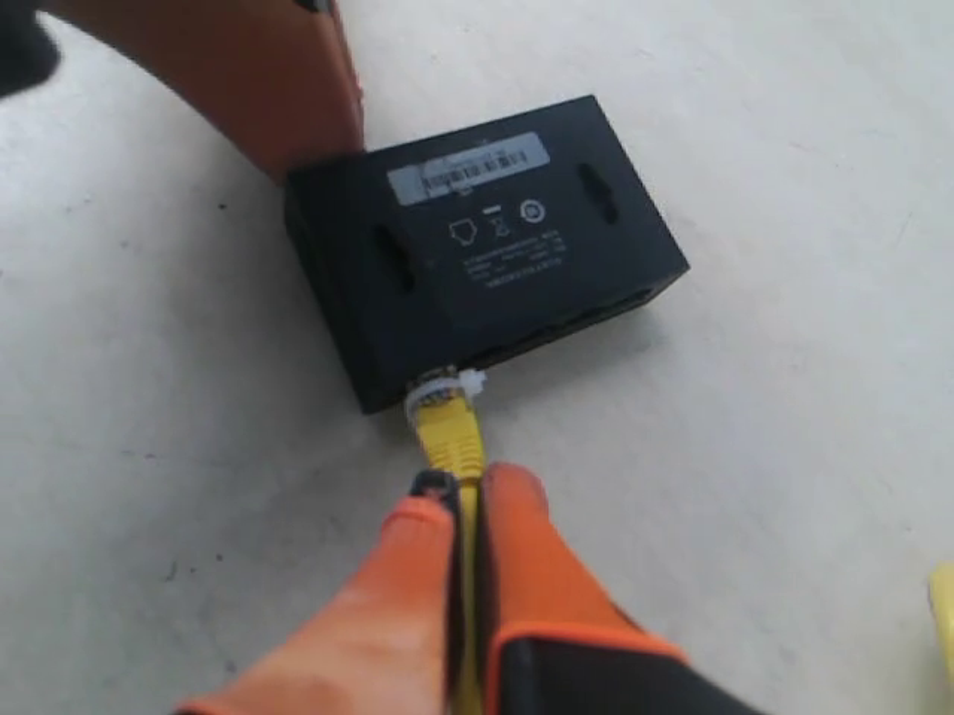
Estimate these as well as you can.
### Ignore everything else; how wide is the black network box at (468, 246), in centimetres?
The black network box at (468, 246): about 5.3 cm.

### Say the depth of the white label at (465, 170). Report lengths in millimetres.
It's roughly 169 mm from the lens.

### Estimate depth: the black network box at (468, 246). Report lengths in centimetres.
Somewhere near 16.2 cm.

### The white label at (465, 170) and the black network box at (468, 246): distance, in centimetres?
Approximately 2.0 cm.

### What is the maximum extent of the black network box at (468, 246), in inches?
I'd put the black network box at (468, 246) at 3.3 in.

